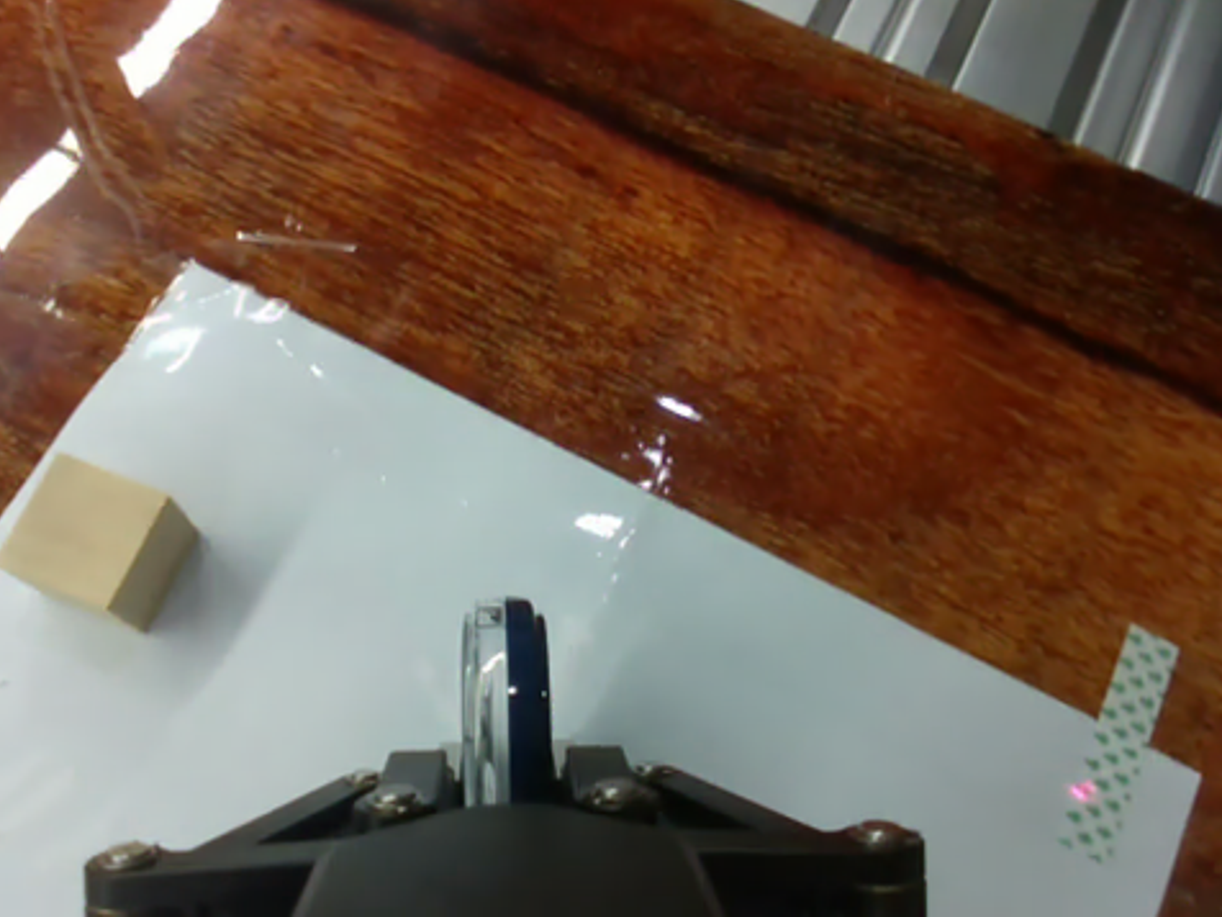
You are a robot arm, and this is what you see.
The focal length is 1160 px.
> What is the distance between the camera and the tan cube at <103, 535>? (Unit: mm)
272 mm.
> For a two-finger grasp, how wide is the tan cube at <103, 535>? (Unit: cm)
3.8 cm.
